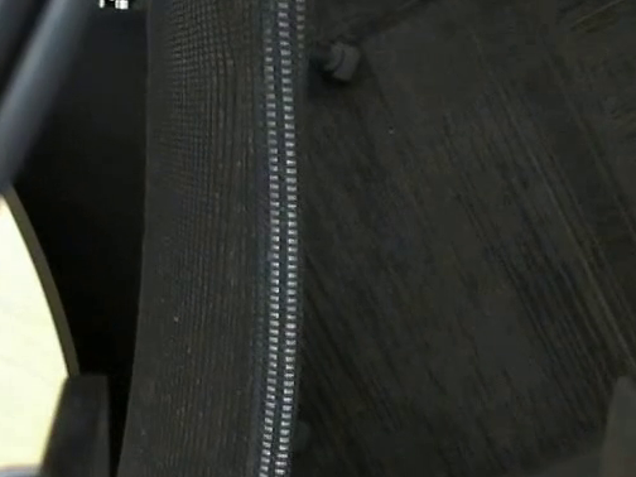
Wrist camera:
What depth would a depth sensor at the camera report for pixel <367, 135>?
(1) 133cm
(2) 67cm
1
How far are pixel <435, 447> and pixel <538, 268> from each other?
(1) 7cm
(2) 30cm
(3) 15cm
2
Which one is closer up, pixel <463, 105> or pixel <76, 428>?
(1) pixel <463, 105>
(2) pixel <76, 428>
2
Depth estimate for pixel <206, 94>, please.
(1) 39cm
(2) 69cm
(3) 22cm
1
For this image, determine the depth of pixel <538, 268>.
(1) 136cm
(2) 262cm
1
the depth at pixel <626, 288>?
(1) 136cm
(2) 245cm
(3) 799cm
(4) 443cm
1
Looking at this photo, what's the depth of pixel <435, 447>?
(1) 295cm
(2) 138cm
2
